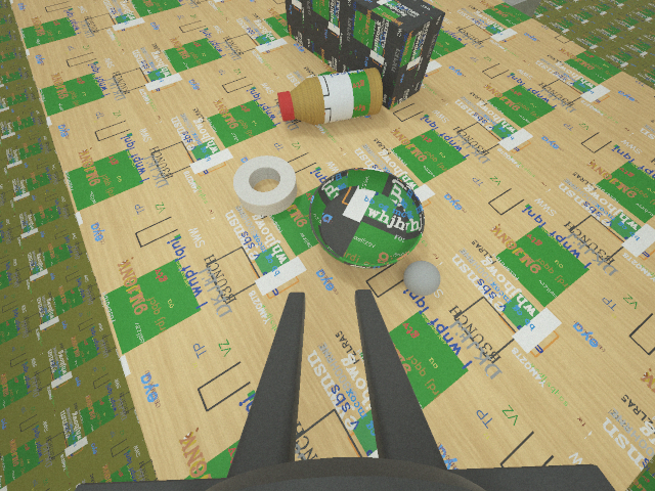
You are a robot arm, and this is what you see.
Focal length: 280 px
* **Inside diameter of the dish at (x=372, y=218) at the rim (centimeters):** 10.3
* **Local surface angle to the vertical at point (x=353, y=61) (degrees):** 0
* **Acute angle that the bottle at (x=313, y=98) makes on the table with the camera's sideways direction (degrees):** 15
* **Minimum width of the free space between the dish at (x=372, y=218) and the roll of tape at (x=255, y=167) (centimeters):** 2.6
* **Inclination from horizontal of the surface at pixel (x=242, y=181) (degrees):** 0
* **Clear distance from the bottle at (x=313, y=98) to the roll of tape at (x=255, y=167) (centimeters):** 5.5
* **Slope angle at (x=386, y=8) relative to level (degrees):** 0
